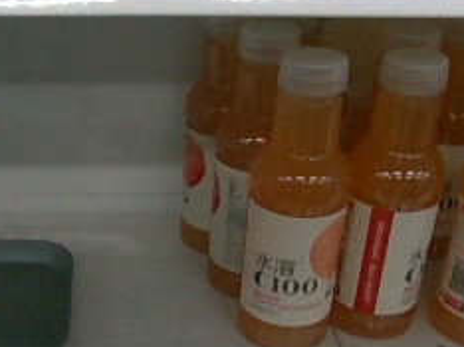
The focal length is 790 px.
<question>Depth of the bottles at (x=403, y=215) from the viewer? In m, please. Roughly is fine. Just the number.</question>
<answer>0.50</answer>
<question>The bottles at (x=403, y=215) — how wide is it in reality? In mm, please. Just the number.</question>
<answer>57</answer>
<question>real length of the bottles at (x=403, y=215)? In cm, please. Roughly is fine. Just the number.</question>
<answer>20</answer>
